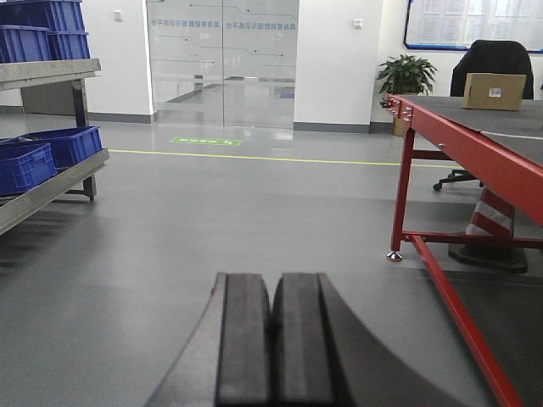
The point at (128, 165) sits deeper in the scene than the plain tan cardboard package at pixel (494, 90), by 1.7 m.
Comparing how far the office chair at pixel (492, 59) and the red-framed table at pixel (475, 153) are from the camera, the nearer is the red-framed table.
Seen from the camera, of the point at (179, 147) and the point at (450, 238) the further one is the point at (179, 147).
